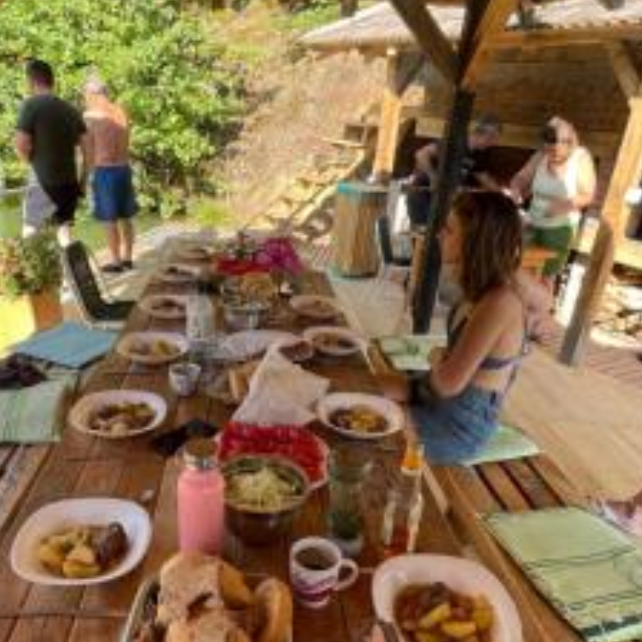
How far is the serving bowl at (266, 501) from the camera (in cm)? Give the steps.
Endpoints: (266, 456), (266, 546)
Physical span: about 21.3 cm
Span in the image = 546 - 456 = 90 px
Focal length: about 620 px
Distance = focal length * physical span / span in the image = 620 * 21.3 / 90 = 146.7 cm
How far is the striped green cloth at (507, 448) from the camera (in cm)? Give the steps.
Endpoints: (467, 462), (538, 453)
Physical span: about 30.5 cm
Span in the image = sqrt((538 - 467)^2 + (462 - 453)^2) = 72 px
Distance = focal length * physical span / span in the image = 620 * 30.5 / 72 = 262.6 cm
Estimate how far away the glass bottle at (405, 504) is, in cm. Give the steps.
Endpoints: (414, 437), (394, 555)
Physical span: about 29.5 cm
Span in the image = sqrt((414 - 394)^2 + (555 - 437)^2) = 120 px
Distance = focal length * physical span / span in the image = 620 * 29.5 / 120 = 152.4 cm
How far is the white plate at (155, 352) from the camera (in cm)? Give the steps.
Endpoints: (114, 350), (187, 350)
Physical span: about 30.0 cm
Span in the image = 187 - 114 = 73 px
Distance = focal length * physical span / span in the image = 620 * 30.0 / 73 = 254.8 cm
